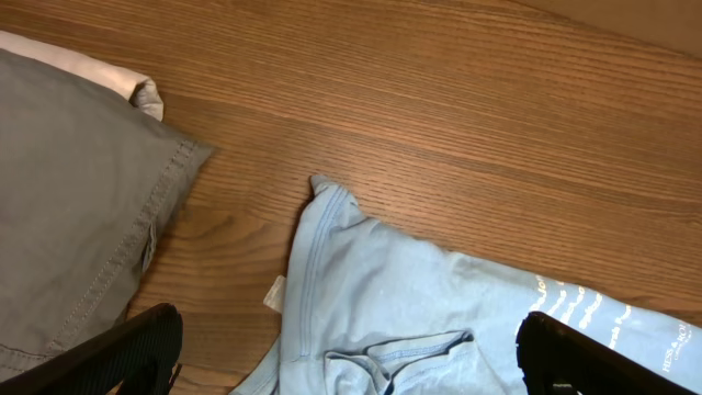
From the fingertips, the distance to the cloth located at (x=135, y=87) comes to 24.0cm.
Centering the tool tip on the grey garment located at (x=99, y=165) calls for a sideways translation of 15.5cm left.
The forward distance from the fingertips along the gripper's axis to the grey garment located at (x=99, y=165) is 13.2cm.
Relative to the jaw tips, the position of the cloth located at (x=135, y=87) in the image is higher.
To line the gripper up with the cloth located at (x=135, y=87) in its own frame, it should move 15.1cm left and 3.4cm up.
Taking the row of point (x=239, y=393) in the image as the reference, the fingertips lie above it.
